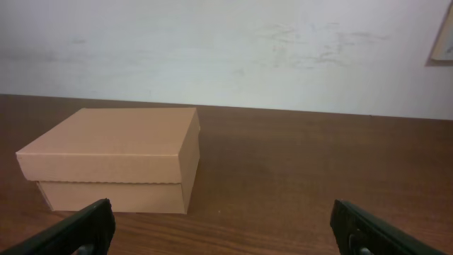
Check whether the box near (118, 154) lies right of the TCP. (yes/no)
no

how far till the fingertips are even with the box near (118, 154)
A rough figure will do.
approx. 15 centimetres

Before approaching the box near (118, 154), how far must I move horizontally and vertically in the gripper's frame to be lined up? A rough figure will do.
12 centimetres left, 7 centimetres down

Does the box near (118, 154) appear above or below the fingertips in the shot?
above

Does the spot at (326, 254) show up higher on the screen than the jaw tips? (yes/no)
no

